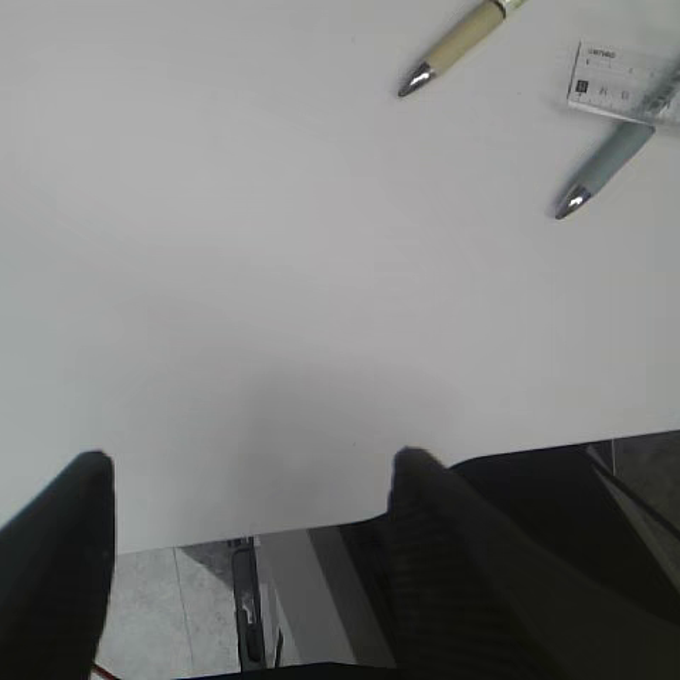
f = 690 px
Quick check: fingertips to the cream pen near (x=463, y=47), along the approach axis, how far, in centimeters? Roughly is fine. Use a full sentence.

To be level with the cream pen near (x=463, y=47), the gripper must still advance 23 centimeters.

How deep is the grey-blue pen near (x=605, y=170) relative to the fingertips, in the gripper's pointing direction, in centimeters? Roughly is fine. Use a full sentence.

The forward offset of the grey-blue pen near (x=605, y=170) from the gripper's fingertips along the gripper's axis is 22 centimeters.

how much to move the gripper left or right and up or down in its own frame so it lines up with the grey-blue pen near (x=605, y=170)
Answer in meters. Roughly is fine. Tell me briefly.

It's 0.16 meters to the right and 0.02 meters up.

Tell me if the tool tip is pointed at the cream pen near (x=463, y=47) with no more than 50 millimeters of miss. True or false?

false

